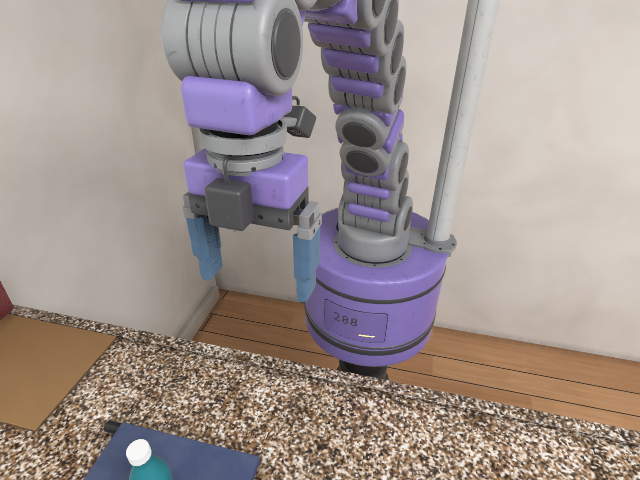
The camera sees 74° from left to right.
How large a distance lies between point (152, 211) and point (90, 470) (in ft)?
4.01

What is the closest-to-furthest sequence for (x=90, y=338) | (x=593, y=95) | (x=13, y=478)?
1. (x=13, y=478)
2. (x=90, y=338)
3. (x=593, y=95)

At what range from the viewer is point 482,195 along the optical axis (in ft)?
6.08

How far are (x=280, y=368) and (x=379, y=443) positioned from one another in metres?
0.26

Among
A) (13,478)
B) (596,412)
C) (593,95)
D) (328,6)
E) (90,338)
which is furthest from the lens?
(596,412)

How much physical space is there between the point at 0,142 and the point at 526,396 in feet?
7.17

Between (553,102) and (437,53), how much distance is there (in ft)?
1.54

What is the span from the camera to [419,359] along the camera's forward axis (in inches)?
83.52

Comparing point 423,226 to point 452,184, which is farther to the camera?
point 423,226

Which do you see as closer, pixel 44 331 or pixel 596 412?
pixel 44 331

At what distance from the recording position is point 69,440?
0.80 meters

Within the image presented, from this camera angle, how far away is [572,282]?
6.478 feet

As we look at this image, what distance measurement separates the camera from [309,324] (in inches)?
42.63

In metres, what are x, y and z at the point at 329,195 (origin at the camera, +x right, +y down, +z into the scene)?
(0.045, -0.212, 2.035)

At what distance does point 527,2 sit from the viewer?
4.754 ft

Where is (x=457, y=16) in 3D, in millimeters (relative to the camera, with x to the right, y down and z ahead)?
(490, -797, 1519)

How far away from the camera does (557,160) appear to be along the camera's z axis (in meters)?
1.70

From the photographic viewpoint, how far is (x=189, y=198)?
1.223 feet

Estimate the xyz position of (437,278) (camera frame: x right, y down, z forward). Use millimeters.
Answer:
(259, 85, 941)

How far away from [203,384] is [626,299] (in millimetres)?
1958

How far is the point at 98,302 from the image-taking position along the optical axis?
1.54 m

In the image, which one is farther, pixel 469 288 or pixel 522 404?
pixel 469 288

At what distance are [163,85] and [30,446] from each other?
54.69 inches
